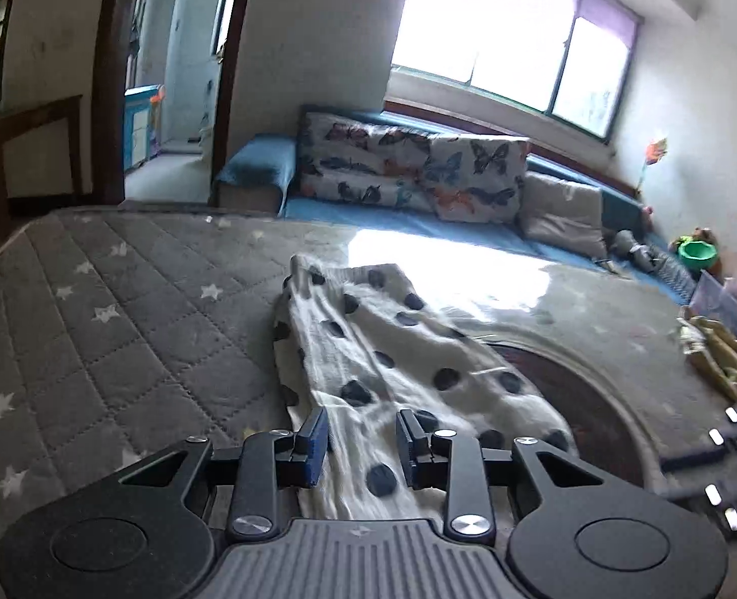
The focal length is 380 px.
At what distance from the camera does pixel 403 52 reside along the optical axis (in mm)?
2486

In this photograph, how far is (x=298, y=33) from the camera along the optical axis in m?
1.696

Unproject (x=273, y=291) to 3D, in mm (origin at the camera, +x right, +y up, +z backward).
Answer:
(-103, 10, -401)

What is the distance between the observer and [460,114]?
2.602 meters

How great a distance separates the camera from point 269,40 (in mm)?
1699

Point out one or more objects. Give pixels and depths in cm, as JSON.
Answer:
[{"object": "mattress", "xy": [107, 294], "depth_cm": 33.6}]

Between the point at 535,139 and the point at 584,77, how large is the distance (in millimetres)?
908

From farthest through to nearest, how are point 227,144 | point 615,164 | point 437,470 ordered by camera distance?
point 615,164 > point 227,144 > point 437,470

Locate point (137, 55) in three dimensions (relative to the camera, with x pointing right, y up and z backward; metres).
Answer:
(-2.509, 2.753, -2.921)

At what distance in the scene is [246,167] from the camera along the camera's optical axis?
1.242 metres

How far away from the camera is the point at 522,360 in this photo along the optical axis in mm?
390

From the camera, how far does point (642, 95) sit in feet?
7.645

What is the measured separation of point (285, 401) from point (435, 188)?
1.807 metres

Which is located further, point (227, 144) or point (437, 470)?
point (227, 144)

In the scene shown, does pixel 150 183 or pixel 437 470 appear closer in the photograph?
pixel 437 470

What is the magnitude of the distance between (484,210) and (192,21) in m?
4.349

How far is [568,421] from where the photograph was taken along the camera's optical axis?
1.049 ft

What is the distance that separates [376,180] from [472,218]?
0.534 meters
